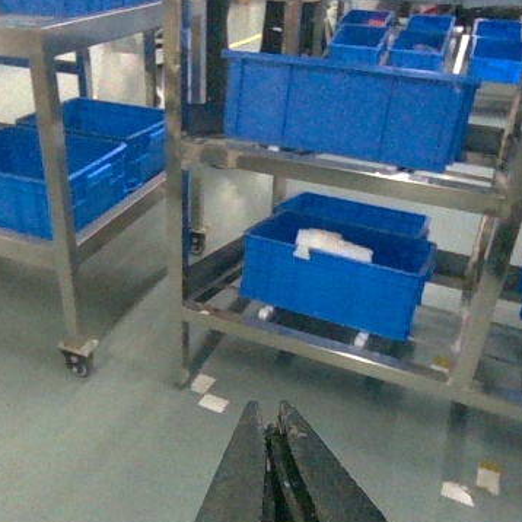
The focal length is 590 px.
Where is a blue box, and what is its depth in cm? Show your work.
Position in the image: (374, 296)
Opposite edges: (245, 245), (421, 293)
Apparent span = sqrt((421 - 245)**2 + (293 - 245)**2) = 182 px
True span ~ 41.1 cm
Distance = focal length * true span / apparent span = 590 * 41.1 / 182 = 133.2 cm
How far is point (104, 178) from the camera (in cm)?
152.9
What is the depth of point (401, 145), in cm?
109.6
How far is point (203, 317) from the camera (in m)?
1.416
